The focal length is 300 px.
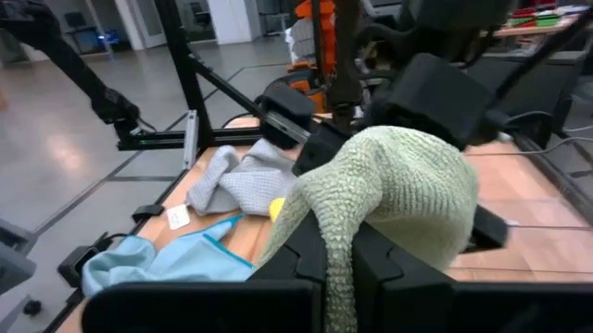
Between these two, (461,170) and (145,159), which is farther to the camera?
(145,159)

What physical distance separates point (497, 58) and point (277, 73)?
2.871 m

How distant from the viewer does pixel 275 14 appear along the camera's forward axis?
6.119 meters

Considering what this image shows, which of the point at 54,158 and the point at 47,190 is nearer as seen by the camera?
the point at 47,190

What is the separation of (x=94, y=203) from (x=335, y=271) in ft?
8.283

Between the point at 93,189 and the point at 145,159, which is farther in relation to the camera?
the point at 145,159

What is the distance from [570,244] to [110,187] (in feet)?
8.562

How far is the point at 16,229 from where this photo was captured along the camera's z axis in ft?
3.648

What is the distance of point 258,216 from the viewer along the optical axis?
53.3 cm

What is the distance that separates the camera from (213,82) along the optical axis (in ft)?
2.319

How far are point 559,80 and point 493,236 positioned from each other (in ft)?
6.479

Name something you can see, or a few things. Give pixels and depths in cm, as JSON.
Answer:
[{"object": "pale green towel", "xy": [398, 194], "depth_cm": 10.3}]

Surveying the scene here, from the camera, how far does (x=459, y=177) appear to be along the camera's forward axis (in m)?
0.113

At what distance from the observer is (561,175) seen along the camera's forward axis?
1.624 feet

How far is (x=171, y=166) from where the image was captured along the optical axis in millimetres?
2443

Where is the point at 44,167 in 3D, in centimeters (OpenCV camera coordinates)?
(-231.4, -0.4, 271.5)

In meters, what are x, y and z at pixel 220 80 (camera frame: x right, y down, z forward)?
(-0.182, -0.209, 0.708)

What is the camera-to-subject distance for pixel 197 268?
0.426 meters
